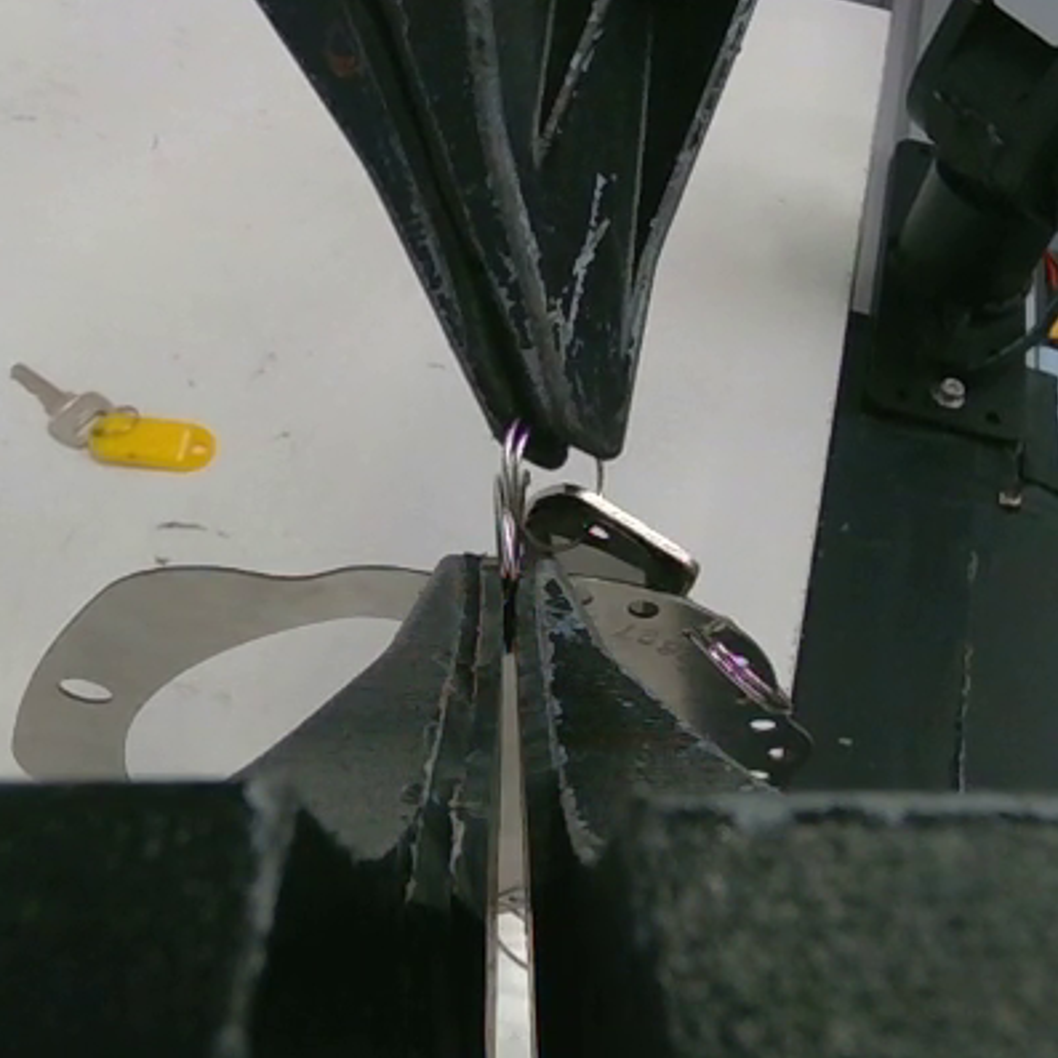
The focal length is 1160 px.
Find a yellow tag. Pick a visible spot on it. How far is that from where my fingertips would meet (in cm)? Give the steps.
Where the fingertips would meet: at (509, 586), depth ~ 14.9 cm
Yellow tag: at (137, 441), depth ~ 45.0 cm
Ahead = object depth - fingertip depth = 45.0 - 14.9 = 30.1 cm
Right of the fingertips ~ -14.8 cm
Down from the fingertips ~ -1.9 cm
Distance = sqrt(ahead**2 + right**2 + down**2) = sqrt(30.1**2 + (-14.8)**2 + (-1.9)**2) = 33.6 cm
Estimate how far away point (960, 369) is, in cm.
51.7
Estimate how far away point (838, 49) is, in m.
0.68
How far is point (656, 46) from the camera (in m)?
0.16
